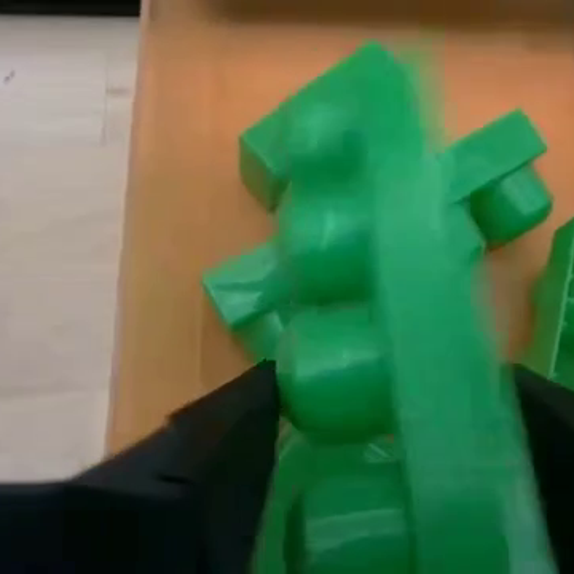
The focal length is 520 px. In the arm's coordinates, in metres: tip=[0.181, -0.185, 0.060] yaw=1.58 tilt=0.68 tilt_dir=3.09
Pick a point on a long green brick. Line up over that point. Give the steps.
Long green brick: pixel (381, 303)
Where the gripper would land: (394, 376)
Error right in the image ≈ -0.004 m
Error up in the image ≈ 0.014 m
Image right, in the arm's axes = (cos(yaw), sin(yaw)) = (cos(1.58), sin(1.58)) = (-0.009, 1.000)
Image up, in the arm's axes = (-sin(yaw), cos(yaw)) = (-1.000, -0.009)
Move = error right × image right + error up × image up = -0.004 × (-0.009, 1.000) + 0.014 × (-1.000, -0.009) = (-0.014, -0.004) m
Target = tip + move = (0.181, -0.185) + (-0.014, -0.004) = (0.167, -0.189) m
Distance to move = √((-0.014)² + (-0.004)²) = 0.015 m
Lined up before the move (within 0.02 m)? 0.015 < 0.02, so yes
